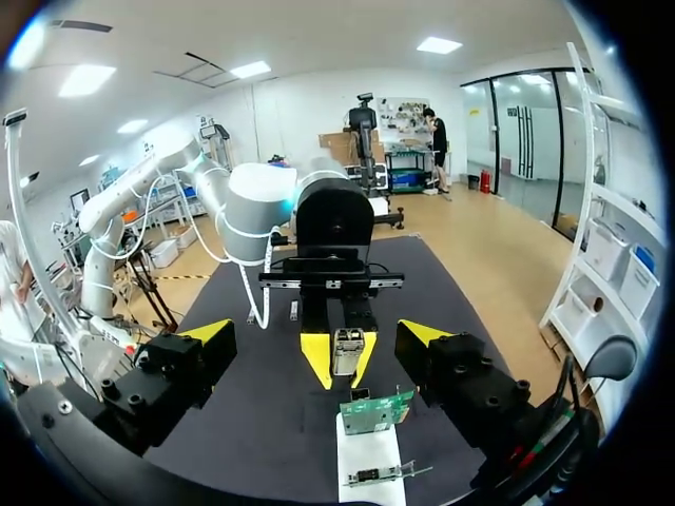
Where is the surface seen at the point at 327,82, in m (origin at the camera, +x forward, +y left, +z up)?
(3.280, -0.072, 2.996)

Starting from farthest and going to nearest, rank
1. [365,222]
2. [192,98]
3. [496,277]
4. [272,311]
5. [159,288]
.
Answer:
[192,98] > [159,288] > [496,277] > [272,311] > [365,222]

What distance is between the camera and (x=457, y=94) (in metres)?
3.246

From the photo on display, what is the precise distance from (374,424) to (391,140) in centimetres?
444.1

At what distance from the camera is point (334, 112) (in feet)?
11.648

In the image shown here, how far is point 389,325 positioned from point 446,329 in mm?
115

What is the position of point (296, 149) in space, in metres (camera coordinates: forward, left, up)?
(3.825, 0.492, 1.792)

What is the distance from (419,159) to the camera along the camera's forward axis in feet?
12.376

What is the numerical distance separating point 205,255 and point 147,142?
12.223 feet

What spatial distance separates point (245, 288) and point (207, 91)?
174.31 inches

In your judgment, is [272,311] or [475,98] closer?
[272,311]

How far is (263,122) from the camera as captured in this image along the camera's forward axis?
359.7cm

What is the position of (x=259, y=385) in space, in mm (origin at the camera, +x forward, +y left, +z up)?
(311, 107, -235)

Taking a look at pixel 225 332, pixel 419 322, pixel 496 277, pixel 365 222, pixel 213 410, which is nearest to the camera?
pixel 225 332

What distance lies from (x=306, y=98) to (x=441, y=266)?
4.037 m

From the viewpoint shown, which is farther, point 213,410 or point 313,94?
point 313,94

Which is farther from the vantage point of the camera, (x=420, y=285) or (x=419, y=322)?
(x=420, y=285)

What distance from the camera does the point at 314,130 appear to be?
368.8 cm

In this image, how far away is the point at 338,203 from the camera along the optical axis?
7.39 inches

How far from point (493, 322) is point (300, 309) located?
53.40 inches

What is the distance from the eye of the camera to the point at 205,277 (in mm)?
2096

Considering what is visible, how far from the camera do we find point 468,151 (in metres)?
3.825

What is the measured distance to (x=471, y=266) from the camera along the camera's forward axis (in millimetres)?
1637
